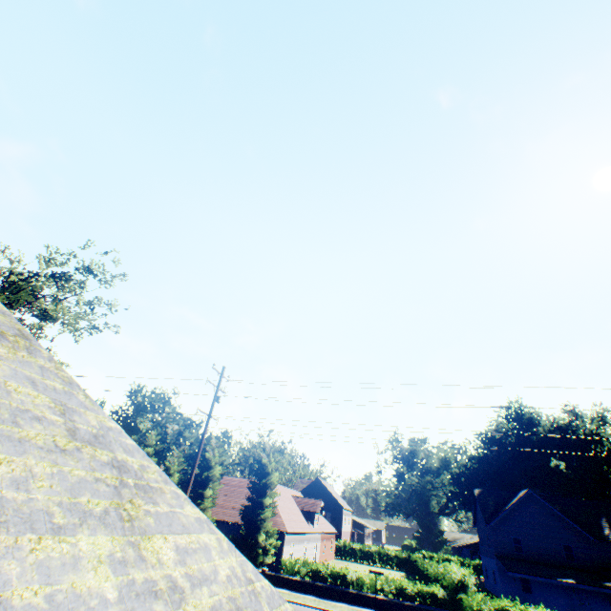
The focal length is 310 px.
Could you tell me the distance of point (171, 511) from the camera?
3705mm

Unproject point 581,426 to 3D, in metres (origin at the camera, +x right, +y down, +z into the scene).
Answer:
(49.42, 21.59, 54.62)

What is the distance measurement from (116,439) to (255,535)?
30.1 meters

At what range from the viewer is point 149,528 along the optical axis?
3.16 metres

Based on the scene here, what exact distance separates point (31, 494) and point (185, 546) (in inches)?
70.7

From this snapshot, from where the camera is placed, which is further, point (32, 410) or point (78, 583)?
point (32, 410)

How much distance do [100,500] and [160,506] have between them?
0.91 metres

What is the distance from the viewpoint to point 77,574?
2184 millimetres

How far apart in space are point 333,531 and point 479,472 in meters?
27.7

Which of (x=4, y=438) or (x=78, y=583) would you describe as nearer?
(x=78, y=583)

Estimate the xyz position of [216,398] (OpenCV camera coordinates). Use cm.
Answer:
(-536, 559, 1834)

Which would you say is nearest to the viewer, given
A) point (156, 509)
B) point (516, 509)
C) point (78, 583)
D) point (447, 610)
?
point (78, 583)

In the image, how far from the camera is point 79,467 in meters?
3.02

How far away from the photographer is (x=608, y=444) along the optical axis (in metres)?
50.3

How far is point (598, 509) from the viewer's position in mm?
38656

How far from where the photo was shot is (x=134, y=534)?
2.92m

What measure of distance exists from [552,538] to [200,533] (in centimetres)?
5000

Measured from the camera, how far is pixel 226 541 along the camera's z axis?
4215 millimetres

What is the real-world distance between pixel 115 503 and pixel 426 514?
96.5 meters

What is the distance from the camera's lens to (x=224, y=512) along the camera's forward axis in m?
32.3

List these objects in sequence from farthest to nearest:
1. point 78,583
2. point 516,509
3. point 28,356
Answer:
1. point 516,509
2. point 28,356
3. point 78,583

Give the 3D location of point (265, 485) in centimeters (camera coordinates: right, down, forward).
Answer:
(-380, 1726, 2930)
